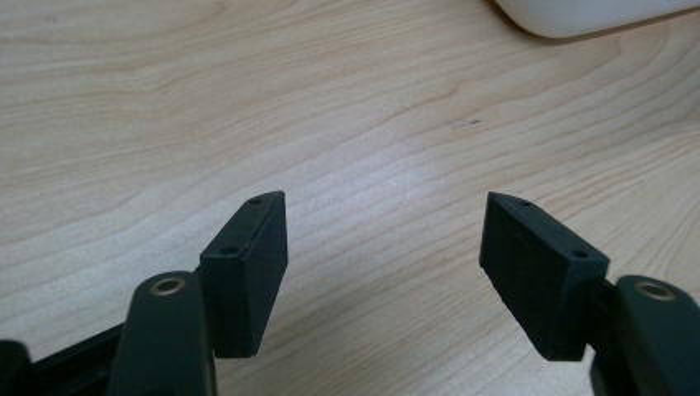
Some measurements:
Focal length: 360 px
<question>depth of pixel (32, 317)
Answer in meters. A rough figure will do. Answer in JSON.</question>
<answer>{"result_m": 0.11}</answer>
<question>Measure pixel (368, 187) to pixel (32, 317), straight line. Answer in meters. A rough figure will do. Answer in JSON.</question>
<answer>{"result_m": 0.13}</answer>
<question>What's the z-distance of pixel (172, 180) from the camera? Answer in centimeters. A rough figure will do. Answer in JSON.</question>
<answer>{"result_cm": 14}</answer>
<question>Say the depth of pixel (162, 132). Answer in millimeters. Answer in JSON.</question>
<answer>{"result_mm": 151}</answer>
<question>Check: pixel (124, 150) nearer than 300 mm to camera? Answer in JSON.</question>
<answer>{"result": true}</answer>
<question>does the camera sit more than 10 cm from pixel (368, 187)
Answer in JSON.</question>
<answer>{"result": true}</answer>
